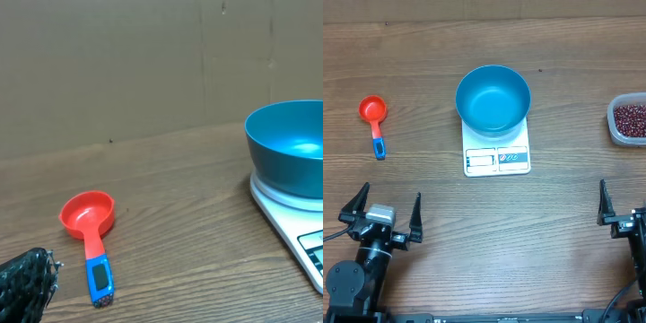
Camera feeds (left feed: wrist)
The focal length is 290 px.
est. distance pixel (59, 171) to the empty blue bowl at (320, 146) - 0.425 m.
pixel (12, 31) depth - 0.514 m.
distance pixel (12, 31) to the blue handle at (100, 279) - 0.443 m.
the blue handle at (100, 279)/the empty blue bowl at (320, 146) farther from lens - The empty blue bowl.
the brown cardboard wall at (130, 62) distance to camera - 0.555 m.
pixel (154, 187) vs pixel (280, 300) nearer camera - Pixel (280, 300).
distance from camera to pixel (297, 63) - 0.587 m.
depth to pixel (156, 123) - 0.615 m.
